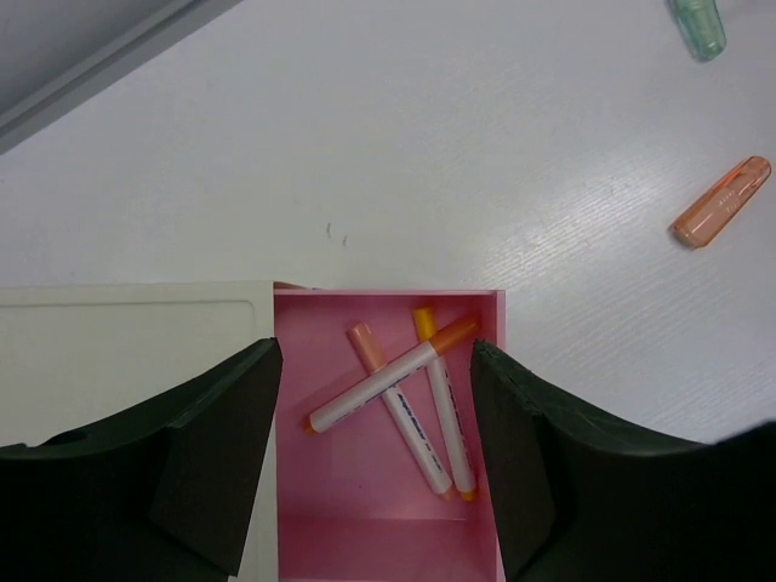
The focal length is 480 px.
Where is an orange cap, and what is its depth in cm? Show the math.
Position in the image: (361, 338)
Endpoints: (356, 326), (377, 368)
Apparent size = √((377 - 356)² + (368 - 326)²) = 47 px
Real size ≈ 3.0 cm
Distance = focal length · real size / apparent size = 480 · 3.0 / 47 = 30.6 cm
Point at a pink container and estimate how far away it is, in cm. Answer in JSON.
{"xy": [361, 518], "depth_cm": 29.9}
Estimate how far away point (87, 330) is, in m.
0.242
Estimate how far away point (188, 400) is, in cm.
9.5
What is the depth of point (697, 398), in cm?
36.4
